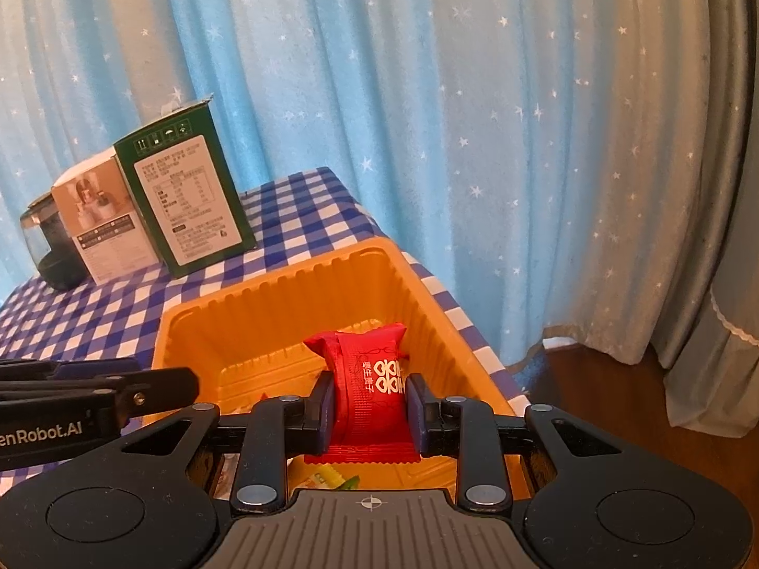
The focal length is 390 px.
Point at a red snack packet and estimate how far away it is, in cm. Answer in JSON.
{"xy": [370, 430], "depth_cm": 12.6}
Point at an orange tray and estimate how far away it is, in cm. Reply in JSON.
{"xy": [239, 336], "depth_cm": 32.7}
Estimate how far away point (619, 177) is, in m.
0.797
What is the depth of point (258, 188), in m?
0.684
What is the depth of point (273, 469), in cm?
6.4
